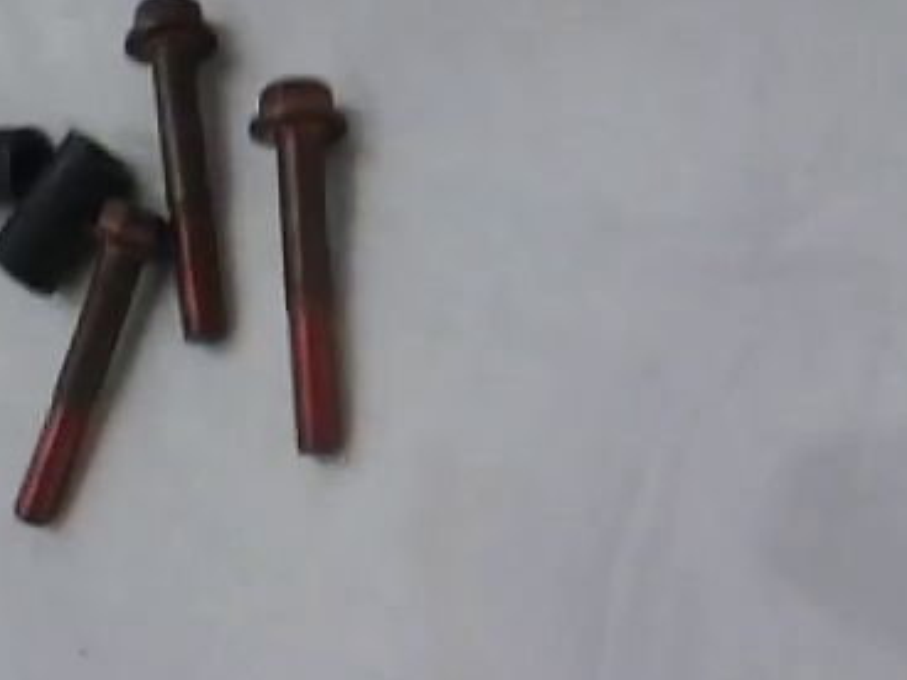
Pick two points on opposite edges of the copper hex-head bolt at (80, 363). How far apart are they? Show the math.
True size ≈ 7.3 cm
Opposite edges: (22, 518), (139, 209)
Size in pixels = √((139 − 22)² + (518 − 209)²) = 330 px
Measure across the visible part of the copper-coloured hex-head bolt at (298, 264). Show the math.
True size ≈ 7.1 cm
Opposite edges: (298, 80), (298, 437)
Size in pixels = 437 − 80 = 357 px
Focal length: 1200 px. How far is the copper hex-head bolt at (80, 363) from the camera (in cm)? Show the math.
Depth = focal length × true size / size in pixels = 1200 × 7.3 / 330 = 26.5 cm
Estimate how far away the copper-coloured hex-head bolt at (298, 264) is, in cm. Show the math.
Depth = focal length × true size / size in pixels = 1200 × 7.1 / 357 = 23.9 cm
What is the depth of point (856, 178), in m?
0.21
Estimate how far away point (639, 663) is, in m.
0.21
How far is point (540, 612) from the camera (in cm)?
22.1
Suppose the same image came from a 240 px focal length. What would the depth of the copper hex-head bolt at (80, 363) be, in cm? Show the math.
Depth = focal length × true size / size in pixels = 240 × 7.3 / 330 = 5.3 cm
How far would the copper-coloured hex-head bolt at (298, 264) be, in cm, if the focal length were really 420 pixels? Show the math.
Depth = focal length × true size / size in pixels = 420 × 7.1 / 357 = 8.4 cm
